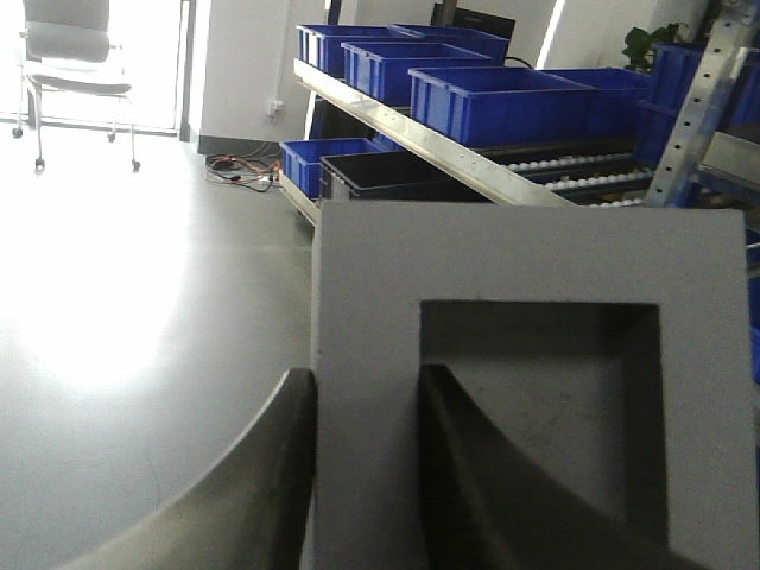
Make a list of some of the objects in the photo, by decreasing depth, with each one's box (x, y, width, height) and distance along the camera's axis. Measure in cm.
gray office chair: [13, 0, 119, 171]; 313.7 cm
blue plastic bin: [390, 24, 119, 41]; 272.5 cm
blue plastic bin: [280, 138, 104, 60]; 265.6 cm
black plastic bin: [321, 151, 168, 51]; 245.9 cm
blue plastic bin: [297, 25, 119, 53]; 241.9 cm
blue plastic bin: [342, 43, 150, 63]; 199.9 cm
blue plastic bin: [546, 68, 106, 70]; 183.7 cm
metal roller rack: [283, 61, 369, 162]; 163.8 cm
blue plastic bin: [634, 101, 45, 66]; 161.8 cm
blue plastic bin: [410, 68, 183, 79]; 160.2 cm
blue plastic bin: [647, 43, 58, 67]; 154.4 cm
blue plastic bin: [722, 50, 38, 76]; 119.4 cm

